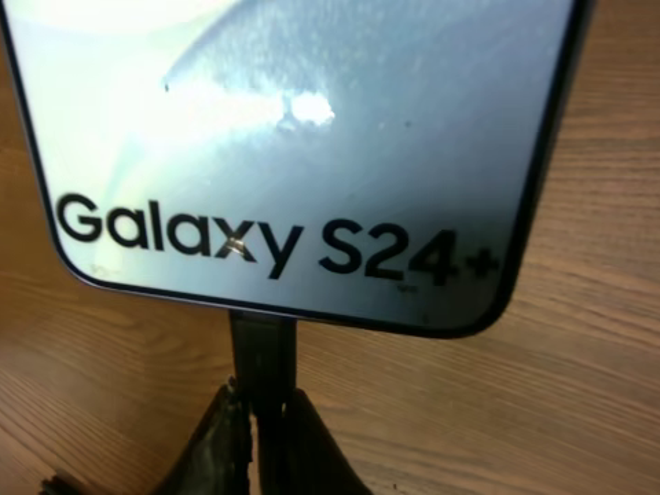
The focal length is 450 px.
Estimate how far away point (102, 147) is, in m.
0.067
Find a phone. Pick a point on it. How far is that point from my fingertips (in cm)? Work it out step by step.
Where the fingertips would meet: at (271, 409), depth ≈ 9.5 cm
Phone: at (290, 146), depth ≈ 6.2 cm
Forward = object depth - fingertip depth = 6.2 - 9.5 = -3.3 cm
Right of the fingertips ≈ 0.3 cm
Down from the fingertips ≈ -4.9 cm
Total distance = sqrt(forward^2 + right^2 + down^2) = sqrt((-3.3)^2 + 0.3^2 + (-4.9)^2) = 5.9 cm
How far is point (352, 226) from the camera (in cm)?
6.5
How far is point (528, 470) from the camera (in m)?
0.326
